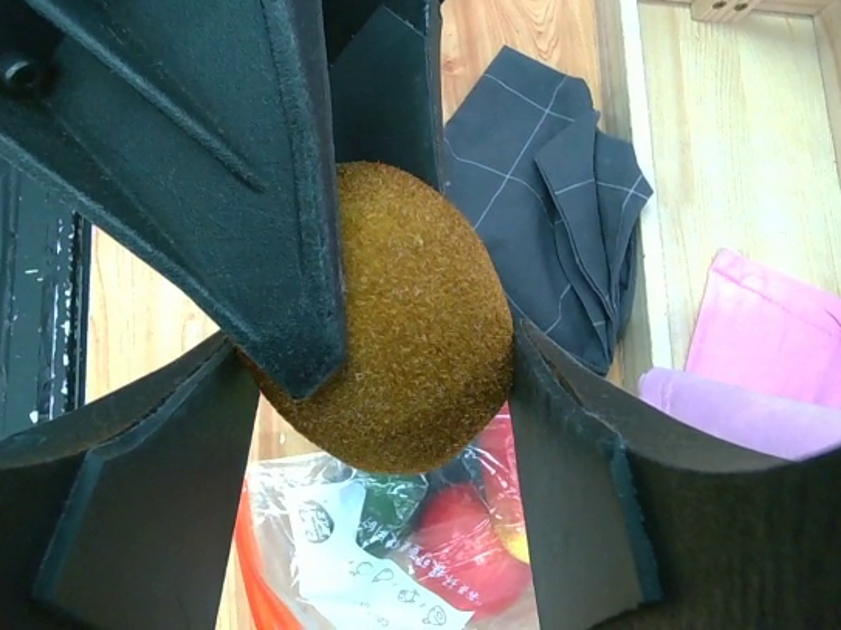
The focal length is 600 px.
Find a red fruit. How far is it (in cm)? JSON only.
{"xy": [462, 561], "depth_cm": 33.3}
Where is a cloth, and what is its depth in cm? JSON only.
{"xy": [555, 192], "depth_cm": 45.3}
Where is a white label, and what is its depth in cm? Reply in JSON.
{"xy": [361, 590], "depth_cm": 33.4}
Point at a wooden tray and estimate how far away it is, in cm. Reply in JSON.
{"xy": [758, 123], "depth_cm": 54.4}
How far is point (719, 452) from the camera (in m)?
0.070
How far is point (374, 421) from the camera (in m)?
0.113
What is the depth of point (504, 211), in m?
0.455
